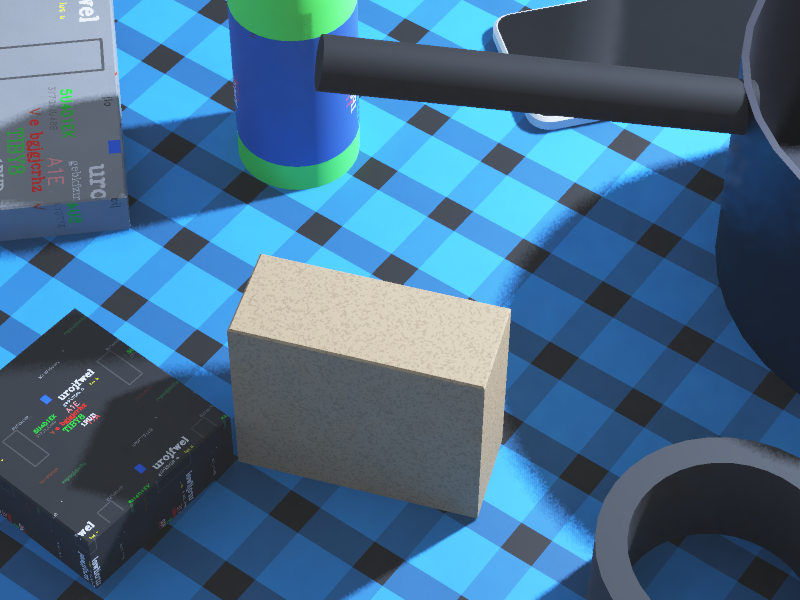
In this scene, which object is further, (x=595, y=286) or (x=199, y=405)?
(x=595, y=286)

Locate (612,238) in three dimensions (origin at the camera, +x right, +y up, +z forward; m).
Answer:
(0.093, 0.027, 0.949)

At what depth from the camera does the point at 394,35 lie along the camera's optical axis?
1029 millimetres

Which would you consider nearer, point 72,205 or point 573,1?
point 72,205

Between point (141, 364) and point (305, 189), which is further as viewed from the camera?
point (305, 189)

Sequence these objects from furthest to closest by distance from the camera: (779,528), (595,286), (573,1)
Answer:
(573,1) → (595,286) → (779,528)

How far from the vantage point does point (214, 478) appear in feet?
2.83

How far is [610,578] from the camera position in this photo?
781mm

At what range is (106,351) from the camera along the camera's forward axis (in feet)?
2.85

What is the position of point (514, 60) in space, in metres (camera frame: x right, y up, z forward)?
(0.044, 0.092, 0.831)

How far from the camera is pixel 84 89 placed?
3.199 feet

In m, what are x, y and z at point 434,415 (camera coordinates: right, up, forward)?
(0.013, -0.043, 0.810)

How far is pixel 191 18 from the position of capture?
103.6 cm

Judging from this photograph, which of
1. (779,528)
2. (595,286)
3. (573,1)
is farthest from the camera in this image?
(573,1)

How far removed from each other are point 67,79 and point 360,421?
250 mm

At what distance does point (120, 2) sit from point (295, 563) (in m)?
0.33

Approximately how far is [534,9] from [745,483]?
30.1 cm

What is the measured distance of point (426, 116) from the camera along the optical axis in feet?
3.27

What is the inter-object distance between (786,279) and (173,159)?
0.29 metres

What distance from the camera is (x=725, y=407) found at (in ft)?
2.92

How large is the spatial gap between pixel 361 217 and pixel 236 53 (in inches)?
3.65

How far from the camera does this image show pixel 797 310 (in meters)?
0.86

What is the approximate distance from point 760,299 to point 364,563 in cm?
19.5
